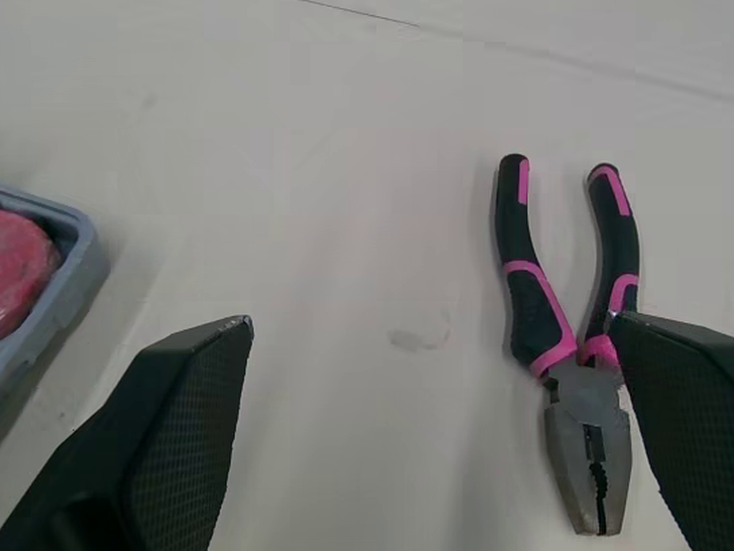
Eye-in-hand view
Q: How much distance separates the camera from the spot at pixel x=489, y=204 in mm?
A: ~232 millimeters.
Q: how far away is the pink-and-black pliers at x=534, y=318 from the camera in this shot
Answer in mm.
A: ~189 millimeters.
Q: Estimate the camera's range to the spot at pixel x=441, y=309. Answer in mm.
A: ~206 millimeters.
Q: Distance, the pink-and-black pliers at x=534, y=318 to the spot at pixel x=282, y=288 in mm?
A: ~95 millimeters.
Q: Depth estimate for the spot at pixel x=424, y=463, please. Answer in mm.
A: ~176 millimeters.
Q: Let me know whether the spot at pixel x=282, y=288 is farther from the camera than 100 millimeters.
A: Yes.
